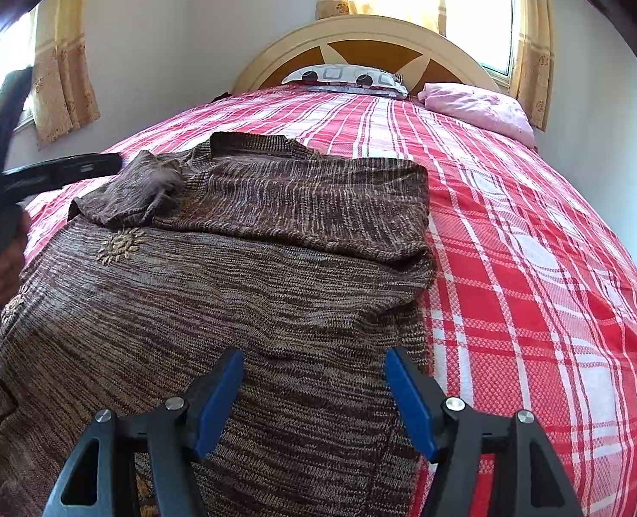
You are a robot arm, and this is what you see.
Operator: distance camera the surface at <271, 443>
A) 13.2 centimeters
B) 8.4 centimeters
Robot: B
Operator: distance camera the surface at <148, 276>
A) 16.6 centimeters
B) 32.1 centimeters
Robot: A
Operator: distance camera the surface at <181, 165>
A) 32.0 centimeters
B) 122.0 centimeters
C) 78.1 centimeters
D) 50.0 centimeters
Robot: A
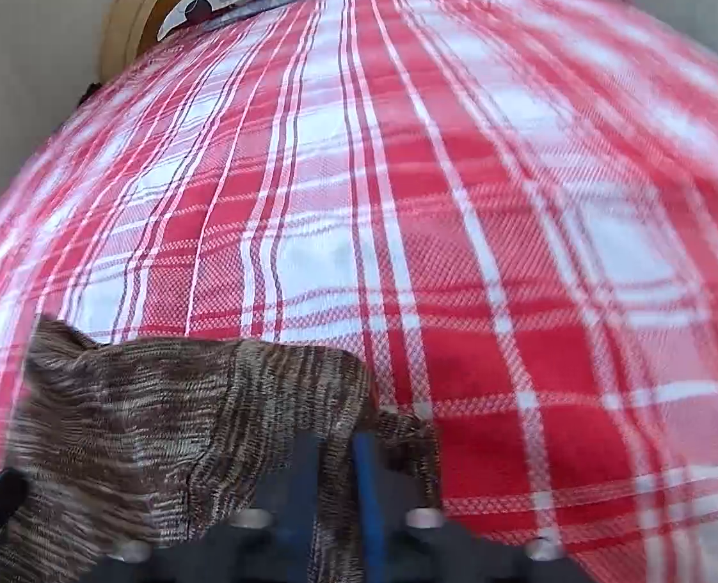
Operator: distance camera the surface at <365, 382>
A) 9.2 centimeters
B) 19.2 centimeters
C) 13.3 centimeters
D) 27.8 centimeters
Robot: C
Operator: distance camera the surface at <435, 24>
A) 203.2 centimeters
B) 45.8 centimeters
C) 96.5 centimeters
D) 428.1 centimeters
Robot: B
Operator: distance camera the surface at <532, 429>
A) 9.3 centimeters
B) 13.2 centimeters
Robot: B
